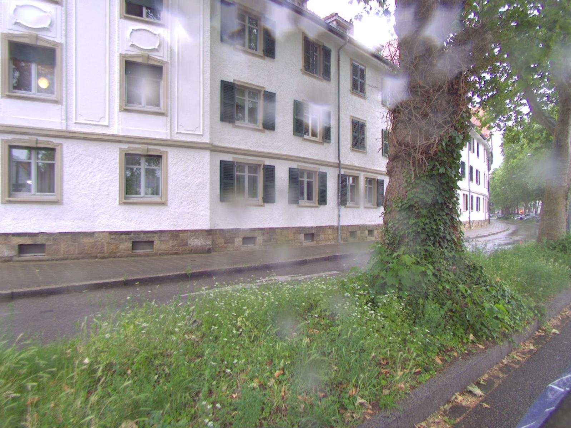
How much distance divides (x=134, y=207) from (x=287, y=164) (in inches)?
259

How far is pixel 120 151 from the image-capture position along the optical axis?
1144 cm

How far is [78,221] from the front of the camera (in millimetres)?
10959

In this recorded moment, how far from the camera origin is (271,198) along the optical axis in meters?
14.7

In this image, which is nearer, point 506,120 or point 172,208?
point 172,208

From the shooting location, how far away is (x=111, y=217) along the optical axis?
11.4m

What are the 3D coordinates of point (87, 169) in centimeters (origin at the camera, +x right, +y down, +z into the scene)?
(-628, -137, 1105)

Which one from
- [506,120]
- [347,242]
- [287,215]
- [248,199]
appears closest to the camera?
[248,199]

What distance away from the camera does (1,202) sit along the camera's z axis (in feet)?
33.1

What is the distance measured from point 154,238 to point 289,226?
5780mm

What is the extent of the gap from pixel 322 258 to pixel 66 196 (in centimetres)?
853

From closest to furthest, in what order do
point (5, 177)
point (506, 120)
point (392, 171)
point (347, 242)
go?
1. point (392, 171)
2. point (5, 177)
3. point (347, 242)
4. point (506, 120)

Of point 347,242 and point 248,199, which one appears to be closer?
point 248,199

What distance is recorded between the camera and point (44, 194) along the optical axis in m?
10.7

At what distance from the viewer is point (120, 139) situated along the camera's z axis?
11.4m

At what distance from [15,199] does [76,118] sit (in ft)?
9.59

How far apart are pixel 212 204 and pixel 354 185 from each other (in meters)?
9.13

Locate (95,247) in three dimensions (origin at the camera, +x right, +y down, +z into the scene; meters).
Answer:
(-6.02, 1.02, 11.07)

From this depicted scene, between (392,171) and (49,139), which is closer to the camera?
(392,171)

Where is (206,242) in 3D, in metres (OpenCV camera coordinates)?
(-2.81, 0.98, 12.62)

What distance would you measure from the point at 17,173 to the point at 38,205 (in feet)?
4.28

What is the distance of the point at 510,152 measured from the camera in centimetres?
6622

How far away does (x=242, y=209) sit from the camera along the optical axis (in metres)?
13.9
